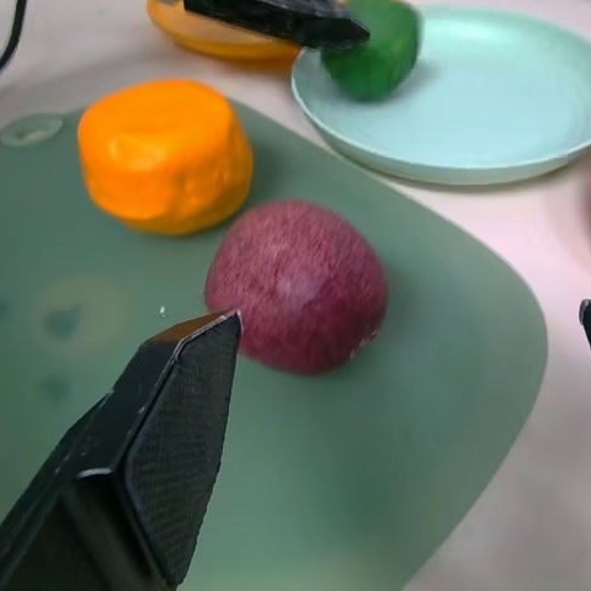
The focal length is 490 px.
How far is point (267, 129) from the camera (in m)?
0.290
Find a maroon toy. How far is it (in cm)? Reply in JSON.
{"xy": [299, 286], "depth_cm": 14.9}
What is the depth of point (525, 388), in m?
0.181
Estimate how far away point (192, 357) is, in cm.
7.5
